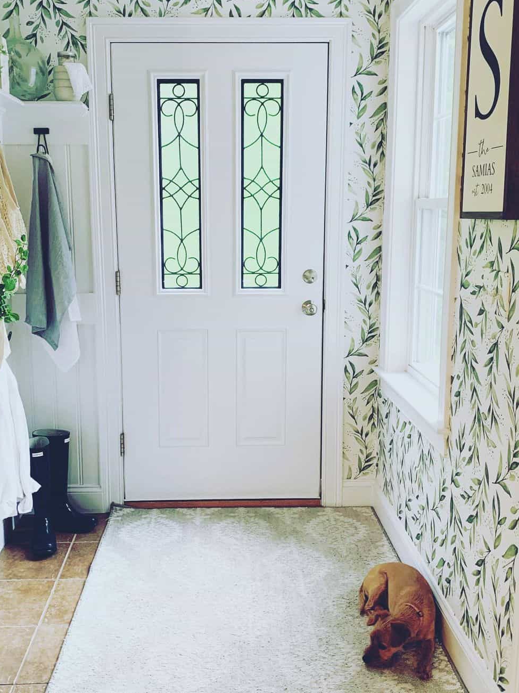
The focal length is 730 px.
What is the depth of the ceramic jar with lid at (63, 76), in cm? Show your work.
Opposite edges: (62, 51), (64, 101)
Real span ~ 20.0 cm
Apparent span = sqrt((64 - 62)**2 + (101 - 51)**2) = 50 px
Depth = focal length * real span / apparent span = 730 * 20.0 / 50 = 292.0 cm
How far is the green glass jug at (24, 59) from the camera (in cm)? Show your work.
Opposite edges: (17, 17), (24, 101)
Real span ~ 33.7 cm
Apparent span = sqrt((24 - 17)**2 + (101 - 17)**2) = 84 px
Depth = focal length * real span / apparent span = 730 * 33.7 / 84 = 292.9 cm
